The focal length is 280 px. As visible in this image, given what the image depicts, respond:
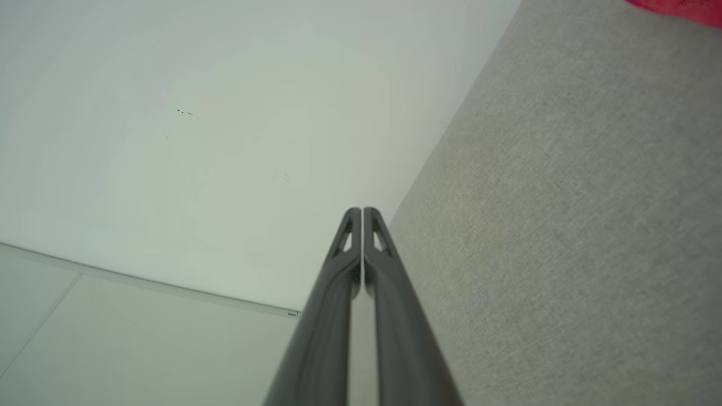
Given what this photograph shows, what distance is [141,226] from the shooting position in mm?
806

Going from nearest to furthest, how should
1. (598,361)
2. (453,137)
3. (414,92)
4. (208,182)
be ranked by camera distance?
(598,361) → (453,137) → (414,92) → (208,182)

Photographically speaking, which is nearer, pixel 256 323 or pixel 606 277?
pixel 606 277

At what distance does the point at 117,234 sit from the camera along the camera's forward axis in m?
0.819

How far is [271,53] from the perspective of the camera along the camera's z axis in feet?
1.832

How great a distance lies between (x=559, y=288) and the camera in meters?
0.169

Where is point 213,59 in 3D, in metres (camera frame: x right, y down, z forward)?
(-0.308, -0.297, 0.573)

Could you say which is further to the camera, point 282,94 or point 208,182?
point 208,182

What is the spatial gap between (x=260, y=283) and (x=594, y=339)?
3.377ft

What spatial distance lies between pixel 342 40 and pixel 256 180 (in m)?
0.415

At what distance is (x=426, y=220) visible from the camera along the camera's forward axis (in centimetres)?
36.8

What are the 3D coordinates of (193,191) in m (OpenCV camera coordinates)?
(-0.476, -0.025, 0.783)

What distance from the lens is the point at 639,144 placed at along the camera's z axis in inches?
5.73

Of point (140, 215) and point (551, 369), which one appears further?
point (140, 215)

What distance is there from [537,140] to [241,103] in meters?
0.604

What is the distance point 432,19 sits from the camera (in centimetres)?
50.1

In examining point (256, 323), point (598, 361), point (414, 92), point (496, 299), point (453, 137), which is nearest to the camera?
point (598, 361)

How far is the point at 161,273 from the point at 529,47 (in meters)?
1.171

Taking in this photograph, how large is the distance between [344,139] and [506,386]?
1.844 feet

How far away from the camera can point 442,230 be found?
12.54 inches

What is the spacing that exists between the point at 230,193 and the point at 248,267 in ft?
1.037

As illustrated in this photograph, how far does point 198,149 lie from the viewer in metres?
0.703

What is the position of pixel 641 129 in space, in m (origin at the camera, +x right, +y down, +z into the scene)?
(0.157, -0.039, 0.147)
